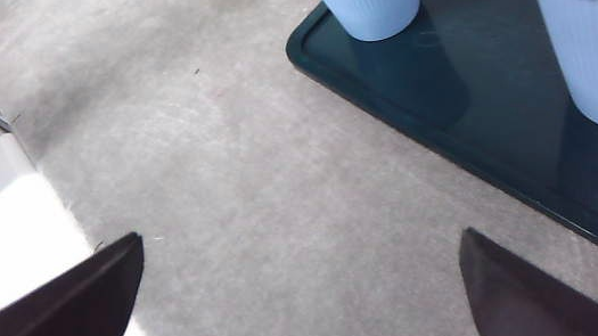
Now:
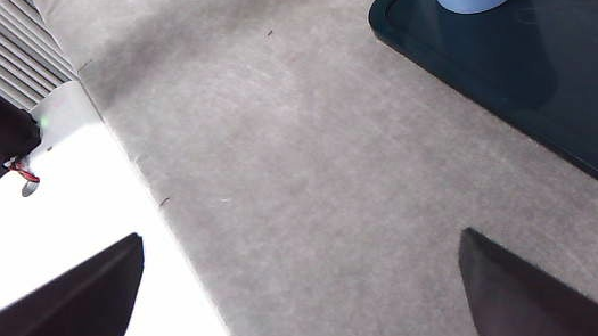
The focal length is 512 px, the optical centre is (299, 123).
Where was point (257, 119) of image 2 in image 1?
[187, 155]
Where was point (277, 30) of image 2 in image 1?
[204, 68]
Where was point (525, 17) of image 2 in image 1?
[423, 41]
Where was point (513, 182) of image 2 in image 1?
[419, 194]
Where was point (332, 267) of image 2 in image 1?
[261, 293]
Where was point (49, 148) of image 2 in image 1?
out of view
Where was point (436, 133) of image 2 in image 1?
[351, 155]
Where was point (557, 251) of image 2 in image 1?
hidden
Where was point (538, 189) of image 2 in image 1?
[441, 198]
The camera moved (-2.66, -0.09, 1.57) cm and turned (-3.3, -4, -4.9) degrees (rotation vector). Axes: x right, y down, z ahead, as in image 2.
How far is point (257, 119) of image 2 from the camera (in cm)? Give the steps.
Same point in image 1: (187, 155)
Lens distortion: small
Without the rotation = (187, 155) rotated by (3.3, 4, 4.9) degrees = (223, 117)
Parallax in x = 223 - 257 = -34 px
Pixels from centre = 223 - 299 = -76 px
Depth = (focal length * move right - pixels from centre * move ahead) / parallax = (512 * (-2.66) - (-76) * 1.57) / (-34) = (-1361.92 - (-119.32)) / (-34) = -1242.6 / (-34) = 36.5 cm
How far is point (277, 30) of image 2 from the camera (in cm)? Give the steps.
Same point in image 1: (204, 68)
Lens distortion: small
Without the rotation = (204, 68) rotated by (3.3, 4, 4.9) degrees = (246, 32)
Parallax in x = 246 - 277 = -31 px
Pixels from centre = 246 - 299 = -53 px
Depth = (focal length * move right - pixels from centre * move ahead) / parallax = (512 * (-2.66) - (-53) * 1.57) / (-31) = (-1361.92 - (-83.21)) / (-31) = -1278.71 / (-31) = 41.2 cm
